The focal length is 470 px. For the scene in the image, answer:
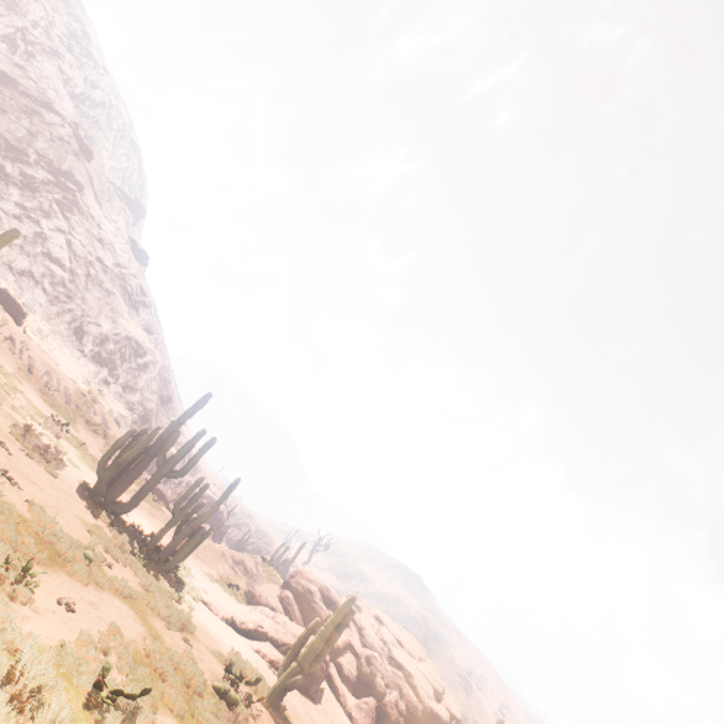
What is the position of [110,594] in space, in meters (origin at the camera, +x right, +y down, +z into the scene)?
(-5.25, 4.76, 9.79)

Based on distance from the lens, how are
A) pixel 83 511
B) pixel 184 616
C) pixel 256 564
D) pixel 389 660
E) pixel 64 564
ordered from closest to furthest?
pixel 64 564 < pixel 184 616 < pixel 83 511 < pixel 389 660 < pixel 256 564

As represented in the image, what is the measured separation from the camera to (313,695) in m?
19.9

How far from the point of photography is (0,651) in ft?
18.1

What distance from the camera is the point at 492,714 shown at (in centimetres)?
7070

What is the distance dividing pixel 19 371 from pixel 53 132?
40593mm

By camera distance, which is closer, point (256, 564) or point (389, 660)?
point (389, 660)

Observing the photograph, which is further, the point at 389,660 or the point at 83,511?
the point at 389,660

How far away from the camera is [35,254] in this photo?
39.5 metres

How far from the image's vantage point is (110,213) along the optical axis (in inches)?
2278

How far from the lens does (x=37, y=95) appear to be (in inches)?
2068

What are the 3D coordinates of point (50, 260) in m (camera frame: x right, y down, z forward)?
(-28.77, -9.47, 41.03)

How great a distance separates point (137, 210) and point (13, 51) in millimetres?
22863

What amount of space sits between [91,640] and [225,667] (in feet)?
16.8

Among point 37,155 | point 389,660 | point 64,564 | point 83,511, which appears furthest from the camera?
point 37,155

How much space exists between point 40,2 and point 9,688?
280 ft

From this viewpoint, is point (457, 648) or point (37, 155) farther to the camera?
point (457, 648)

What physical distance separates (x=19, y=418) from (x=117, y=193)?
5713 cm

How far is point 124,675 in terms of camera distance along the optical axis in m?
7.83

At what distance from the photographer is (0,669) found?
5.13 metres

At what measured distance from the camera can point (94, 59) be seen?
6823 cm

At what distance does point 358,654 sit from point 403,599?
61.3m

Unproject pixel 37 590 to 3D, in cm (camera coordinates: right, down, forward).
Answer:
(-532, 368, 765)
